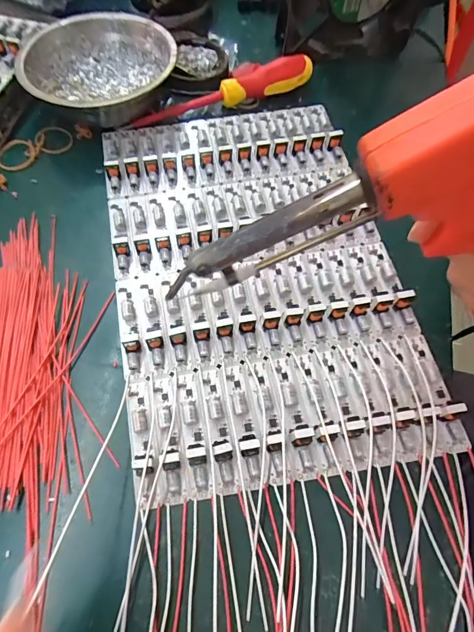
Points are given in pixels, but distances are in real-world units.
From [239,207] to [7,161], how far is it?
0.644 feet

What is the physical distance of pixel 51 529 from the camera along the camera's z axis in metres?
0.187

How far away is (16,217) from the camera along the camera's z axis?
0.286m

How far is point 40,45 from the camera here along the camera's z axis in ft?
1.107

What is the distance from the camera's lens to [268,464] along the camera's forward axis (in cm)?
21.2

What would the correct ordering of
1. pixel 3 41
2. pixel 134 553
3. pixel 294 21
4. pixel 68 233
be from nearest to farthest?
1. pixel 134 553
2. pixel 68 233
3. pixel 3 41
4. pixel 294 21

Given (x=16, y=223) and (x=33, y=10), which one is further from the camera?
(x=33, y=10)

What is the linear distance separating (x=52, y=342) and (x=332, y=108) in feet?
1.058

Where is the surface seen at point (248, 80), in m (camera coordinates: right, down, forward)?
(0.008, -0.203, 0.354)

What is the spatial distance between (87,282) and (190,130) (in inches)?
6.70

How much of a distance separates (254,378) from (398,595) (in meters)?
0.132

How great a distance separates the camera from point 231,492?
0.204 m

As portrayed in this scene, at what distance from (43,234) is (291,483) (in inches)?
9.62

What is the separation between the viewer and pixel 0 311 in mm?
238

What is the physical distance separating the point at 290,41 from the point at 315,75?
0.040 metres

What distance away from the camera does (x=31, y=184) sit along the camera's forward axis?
1.000 ft

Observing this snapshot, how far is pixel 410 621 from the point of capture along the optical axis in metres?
0.182

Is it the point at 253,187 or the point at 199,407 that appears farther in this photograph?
the point at 253,187

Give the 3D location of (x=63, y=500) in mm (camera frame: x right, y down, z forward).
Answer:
(-97, 103, 197)

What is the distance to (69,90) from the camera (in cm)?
35.0

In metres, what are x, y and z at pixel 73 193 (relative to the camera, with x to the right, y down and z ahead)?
(-0.130, -0.097, 0.304)

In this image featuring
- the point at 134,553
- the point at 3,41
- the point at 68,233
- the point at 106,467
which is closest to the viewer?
the point at 134,553

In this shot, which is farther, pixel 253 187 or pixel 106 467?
pixel 253 187
